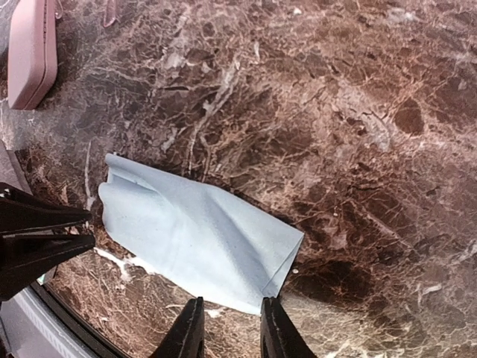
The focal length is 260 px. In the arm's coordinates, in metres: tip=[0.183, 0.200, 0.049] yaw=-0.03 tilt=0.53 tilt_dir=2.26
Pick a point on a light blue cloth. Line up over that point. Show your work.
Light blue cloth: at (224, 250)
Going straight down, the gripper lands at: (258, 274)
Error right in the picture ~ -0.017 m
Error up in the picture ~ 0.012 m
Picture right, in the arm's axes = (cos(yaw), sin(yaw)) = (cos(-0.03), sin(-0.03)) = (1.000, -0.030)
Picture up, in the arm's axes = (-sin(yaw), cos(yaw)) = (0.030, 1.000)
Move = error right * picture right + error up * picture up = -0.017 * (1.000, -0.030) + 0.012 * (0.030, 1.000) = (-0.017, 0.013) m
Goal = tip + move = (0.183, 0.200) + (-0.017, 0.013) = (0.166, 0.213) m
Distance to move = sqrt((-0.017)**2 + 0.013**2) = 0.021 m
Lined up to begin with (within 0.02 m)? 0.021 >= 0.02, so no
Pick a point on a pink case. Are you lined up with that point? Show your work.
Pink case: at (32, 46)
Going straight down, the gripper lands at: (258, 274)
Error right in the picture ~ -0.203 m
Error up in the picture ~ 0.174 m
Picture right, in the arm's axes = (cos(yaw), sin(yaw)) = (cos(-0.03), sin(-0.03)) = (1.000, -0.030)
Picture up, in the arm's axes = (-sin(yaw), cos(yaw)) = (0.030, 1.000)
Move = error right * picture right + error up * picture up = -0.203 * (1.000, -0.030) + 0.174 * (0.030, 1.000) = (-0.198, 0.180) m
Goal = tip + move = (0.183, 0.200) + (-0.198, 0.180) = (-0.015, 0.380) m
Distance to move = sqrt((-0.198)**2 + 0.180**2) = 0.268 m
Lined up (within 0.02 m)? 0.268 >= 0.02, so no
